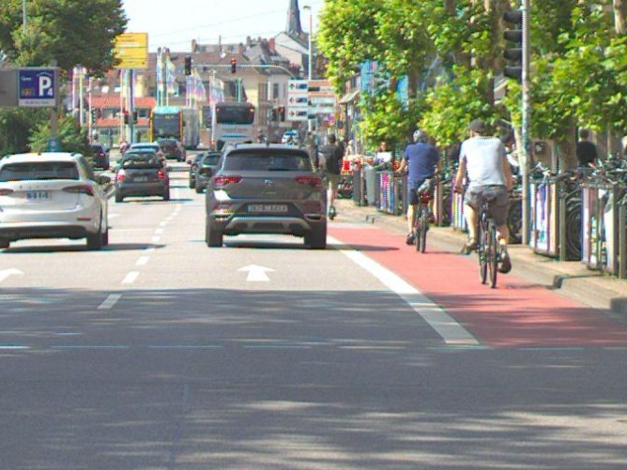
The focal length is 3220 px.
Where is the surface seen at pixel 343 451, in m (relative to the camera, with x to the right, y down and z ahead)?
(0.14, 1.05, 15.73)

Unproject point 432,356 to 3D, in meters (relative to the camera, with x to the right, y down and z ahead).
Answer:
(0.82, 0.84, 22.30)

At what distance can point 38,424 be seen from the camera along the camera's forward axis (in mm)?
16799

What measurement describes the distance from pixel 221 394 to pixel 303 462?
3.88 meters

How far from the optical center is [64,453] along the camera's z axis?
50.2ft

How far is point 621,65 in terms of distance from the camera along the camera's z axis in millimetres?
43487

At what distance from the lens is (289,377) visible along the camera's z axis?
20.1 m

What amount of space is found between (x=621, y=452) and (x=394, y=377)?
4.33 meters

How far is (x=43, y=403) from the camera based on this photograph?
18.1 m

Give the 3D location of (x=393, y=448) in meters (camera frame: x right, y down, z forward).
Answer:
(0.40, 1.05, 15.98)

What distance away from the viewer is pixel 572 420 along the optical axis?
17880 millimetres

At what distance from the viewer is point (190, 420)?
17.2m

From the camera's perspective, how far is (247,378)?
20105 millimetres

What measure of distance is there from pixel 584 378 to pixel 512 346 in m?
3.10

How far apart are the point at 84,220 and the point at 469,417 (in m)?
28.9

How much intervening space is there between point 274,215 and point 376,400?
27.9 m

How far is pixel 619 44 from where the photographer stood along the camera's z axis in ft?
142
